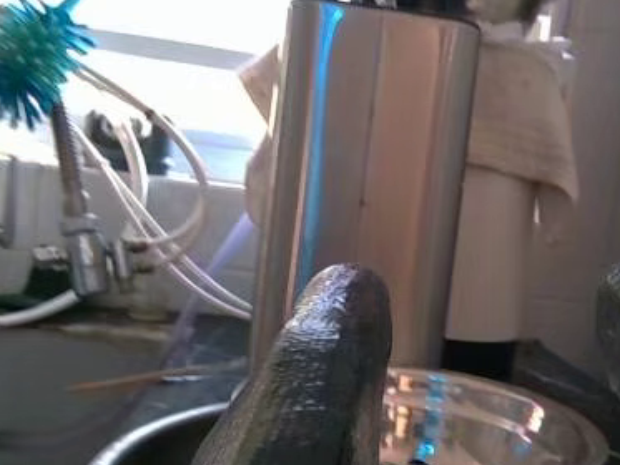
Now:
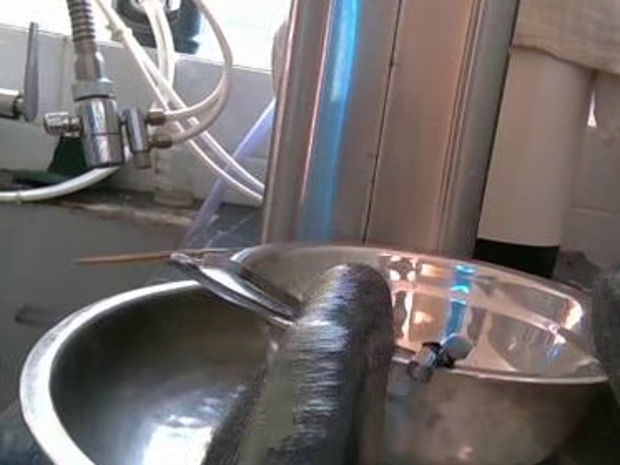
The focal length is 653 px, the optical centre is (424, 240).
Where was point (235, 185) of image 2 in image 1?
[210, 299]
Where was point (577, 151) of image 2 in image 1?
[526, 254]
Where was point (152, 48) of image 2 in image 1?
[125, 172]
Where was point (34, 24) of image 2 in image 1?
[12, 156]
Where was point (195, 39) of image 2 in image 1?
[166, 161]
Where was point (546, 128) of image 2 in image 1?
[497, 235]
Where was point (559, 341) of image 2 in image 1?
[525, 441]
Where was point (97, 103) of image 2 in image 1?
[84, 237]
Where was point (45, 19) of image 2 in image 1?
[23, 151]
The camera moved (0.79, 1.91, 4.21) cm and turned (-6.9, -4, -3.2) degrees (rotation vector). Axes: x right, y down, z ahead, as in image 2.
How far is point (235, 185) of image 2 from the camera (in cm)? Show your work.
In image 1: (210, 299)
Lens distortion: small
With the camera's turn undone = (210, 299) rotated by (6.9, 4, 3.2) degrees = (259, 209)
Shift in x = 259 - 235 = 24 px
Pixels from centre = 259 - 424 = -165 px
Depth = (focal length * move right - pixels from centre * move ahead) / shift = (653 * 0.79 - (-165) * 4.21) / 24 = (515.87 - (-694.65)) / 24 = 1210.52 / 24 = 50.4 cm
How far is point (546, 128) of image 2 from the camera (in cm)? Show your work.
In image 1: (497, 235)
Lens distortion: small
With the camera's turn undone = (497, 235) rotated by (6.9, 4, 3.2) degrees = (547, 161)
Shift in y = 161 - 128 = 33 px
Pixels from centre = 161 - 240 = -79 px
Depth = (focal length * move down - pixels from centre * move ahead) / shift = (653 * 1.91 - (-79) * 4.21) / 33 = (1247.23 - (-332.59)) / 33 = 1579.82 / 33 = 47.9 cm
